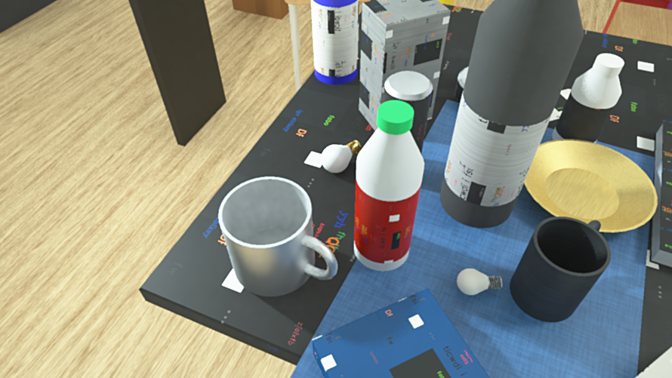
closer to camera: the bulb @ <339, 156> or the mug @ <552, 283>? mug
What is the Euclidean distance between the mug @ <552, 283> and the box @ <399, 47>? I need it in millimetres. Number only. 320
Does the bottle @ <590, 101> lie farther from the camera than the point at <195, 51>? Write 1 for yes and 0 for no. 0
